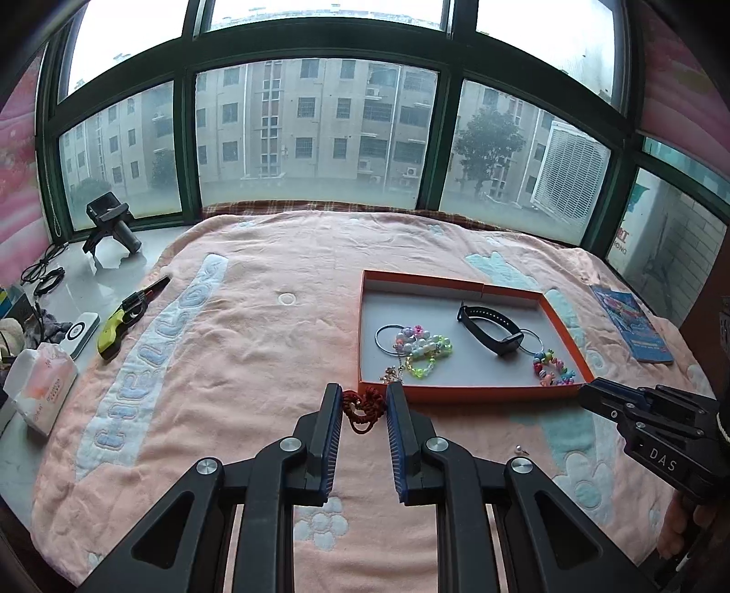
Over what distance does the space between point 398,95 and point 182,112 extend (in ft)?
1.632

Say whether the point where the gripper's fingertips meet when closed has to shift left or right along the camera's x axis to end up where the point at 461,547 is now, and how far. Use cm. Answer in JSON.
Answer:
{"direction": "right", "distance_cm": 1.9}

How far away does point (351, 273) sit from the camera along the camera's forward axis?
432mm

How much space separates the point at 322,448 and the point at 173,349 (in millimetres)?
299

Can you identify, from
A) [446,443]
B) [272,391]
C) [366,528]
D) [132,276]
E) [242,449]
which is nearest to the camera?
[446,443]

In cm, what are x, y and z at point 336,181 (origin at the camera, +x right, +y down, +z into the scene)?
(-6.9, -32.4, 61.3)

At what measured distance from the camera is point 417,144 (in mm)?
556

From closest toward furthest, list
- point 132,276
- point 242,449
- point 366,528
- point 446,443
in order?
point 446,443
point 366,528
point 242,449
point 132,276

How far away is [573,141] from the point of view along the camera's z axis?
50.9 cm

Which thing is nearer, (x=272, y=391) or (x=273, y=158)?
(x=272, y=391)

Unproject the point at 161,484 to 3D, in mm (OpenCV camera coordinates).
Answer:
(-176, 144, 160)

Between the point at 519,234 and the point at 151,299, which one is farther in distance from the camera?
the point at 519,234

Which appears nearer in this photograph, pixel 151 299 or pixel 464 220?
pixel 151 299

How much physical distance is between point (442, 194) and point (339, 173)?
0.258 m

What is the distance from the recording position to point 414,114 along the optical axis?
1.660ft

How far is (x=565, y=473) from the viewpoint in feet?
0.650

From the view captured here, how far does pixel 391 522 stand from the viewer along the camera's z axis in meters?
0.173

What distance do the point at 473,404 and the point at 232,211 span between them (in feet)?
2.091

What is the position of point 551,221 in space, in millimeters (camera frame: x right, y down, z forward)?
(569, -295, 687)

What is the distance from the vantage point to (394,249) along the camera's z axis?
1.663 ft

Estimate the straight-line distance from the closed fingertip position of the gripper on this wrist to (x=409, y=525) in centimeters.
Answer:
13.7

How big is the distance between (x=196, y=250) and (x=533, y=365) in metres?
0.580

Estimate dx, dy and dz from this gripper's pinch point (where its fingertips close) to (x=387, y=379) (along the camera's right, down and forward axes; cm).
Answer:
(2.2, 2.9, 15.1)

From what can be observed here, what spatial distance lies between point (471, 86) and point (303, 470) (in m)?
0.734

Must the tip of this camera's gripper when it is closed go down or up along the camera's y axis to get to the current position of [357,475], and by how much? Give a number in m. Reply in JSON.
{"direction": "down", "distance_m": 0.094}

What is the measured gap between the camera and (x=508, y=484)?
60mm

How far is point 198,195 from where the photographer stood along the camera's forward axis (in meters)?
0.573
